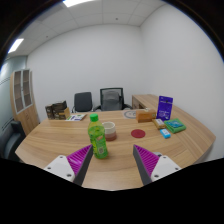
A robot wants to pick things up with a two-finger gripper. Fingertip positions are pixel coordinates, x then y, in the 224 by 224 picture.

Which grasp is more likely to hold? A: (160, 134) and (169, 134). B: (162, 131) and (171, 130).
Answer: A

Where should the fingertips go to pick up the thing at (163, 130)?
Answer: [[159, 131], [167, 138]]

